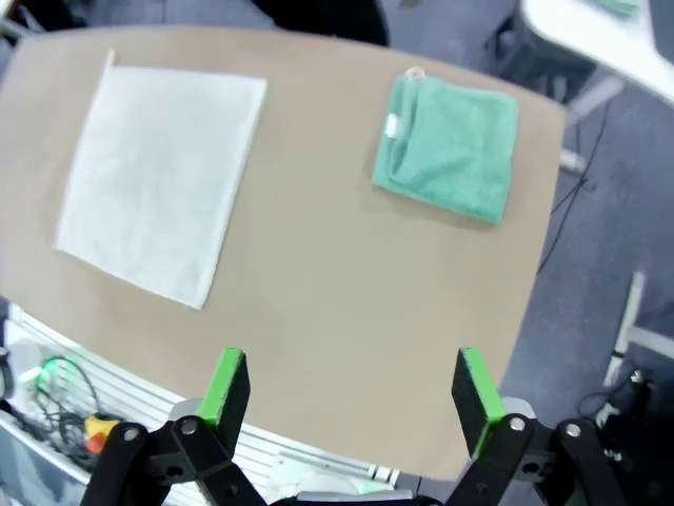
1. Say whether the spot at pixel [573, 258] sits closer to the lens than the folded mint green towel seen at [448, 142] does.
No.
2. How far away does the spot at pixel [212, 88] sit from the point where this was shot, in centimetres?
53.4 cm.
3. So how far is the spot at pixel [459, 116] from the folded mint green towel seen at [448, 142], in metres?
0.043 m.
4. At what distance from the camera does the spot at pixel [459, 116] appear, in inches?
18.7 in.
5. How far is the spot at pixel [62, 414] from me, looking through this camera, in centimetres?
71.7 cm.
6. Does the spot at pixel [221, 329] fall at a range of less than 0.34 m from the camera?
No.
